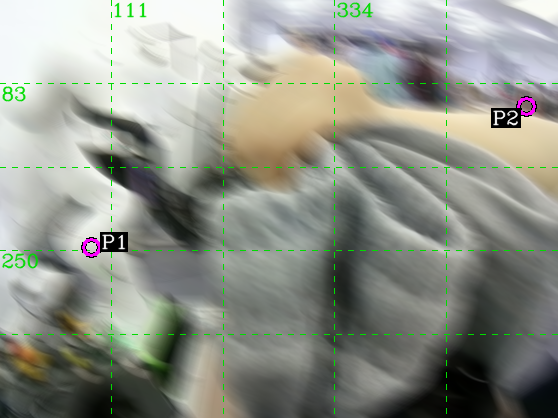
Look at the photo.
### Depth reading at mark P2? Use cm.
350 cm.

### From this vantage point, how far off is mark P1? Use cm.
59 cm.

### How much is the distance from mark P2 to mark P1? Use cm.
508 cm.

